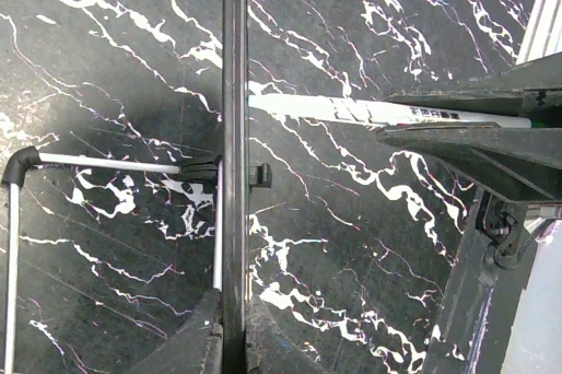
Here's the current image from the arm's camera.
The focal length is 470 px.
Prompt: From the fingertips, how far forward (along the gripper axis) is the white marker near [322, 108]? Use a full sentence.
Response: The forward distance from the fingertips along the tool axis to the white marker near [322, 108] is 4 inches.

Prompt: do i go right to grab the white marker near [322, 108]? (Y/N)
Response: Y

